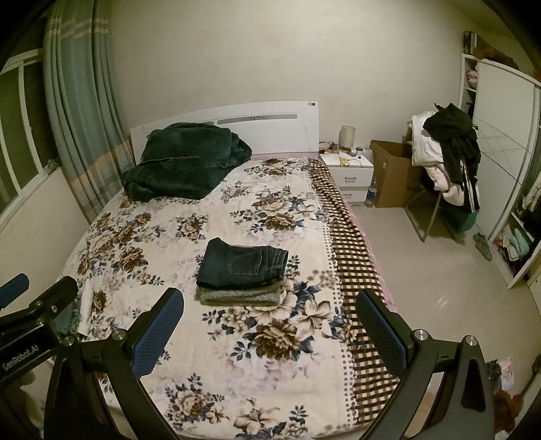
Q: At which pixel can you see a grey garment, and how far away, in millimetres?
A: (240, 296), 572 mm
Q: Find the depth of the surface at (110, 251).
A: ~723 mm
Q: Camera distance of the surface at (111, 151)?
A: ~1162 mm
